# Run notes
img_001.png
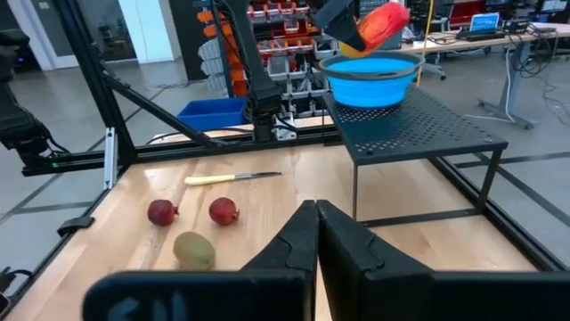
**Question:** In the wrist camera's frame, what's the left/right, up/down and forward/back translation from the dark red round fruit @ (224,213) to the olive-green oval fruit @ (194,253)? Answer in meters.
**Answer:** Left by 0.025 m, down by 0.042 m and back by 0.088 m.

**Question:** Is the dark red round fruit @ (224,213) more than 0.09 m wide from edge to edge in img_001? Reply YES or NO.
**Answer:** NO.

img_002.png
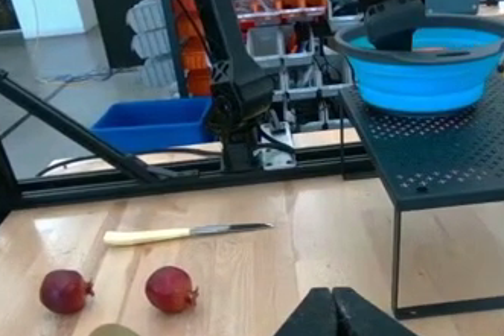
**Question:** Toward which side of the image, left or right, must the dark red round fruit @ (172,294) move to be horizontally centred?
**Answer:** Right.

